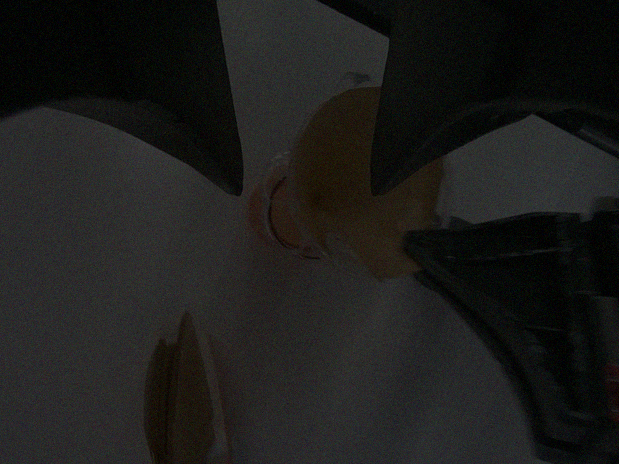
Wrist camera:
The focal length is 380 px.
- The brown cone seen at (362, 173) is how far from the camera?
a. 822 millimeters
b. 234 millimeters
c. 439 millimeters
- b.
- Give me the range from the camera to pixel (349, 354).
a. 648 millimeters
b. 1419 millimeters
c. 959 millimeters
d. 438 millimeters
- d.
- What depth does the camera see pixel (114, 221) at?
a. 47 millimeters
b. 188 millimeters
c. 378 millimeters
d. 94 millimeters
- c.
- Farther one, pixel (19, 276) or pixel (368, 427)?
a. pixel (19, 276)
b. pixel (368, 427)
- b.
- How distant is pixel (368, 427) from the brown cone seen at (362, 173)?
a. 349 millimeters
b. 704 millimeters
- a.
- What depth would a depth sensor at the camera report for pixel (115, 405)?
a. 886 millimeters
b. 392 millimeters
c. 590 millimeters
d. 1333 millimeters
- b.
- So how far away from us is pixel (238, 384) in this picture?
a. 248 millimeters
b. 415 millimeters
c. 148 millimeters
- b.
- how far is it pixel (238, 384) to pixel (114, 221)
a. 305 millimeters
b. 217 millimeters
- b.
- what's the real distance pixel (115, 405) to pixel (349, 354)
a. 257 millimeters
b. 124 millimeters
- a.
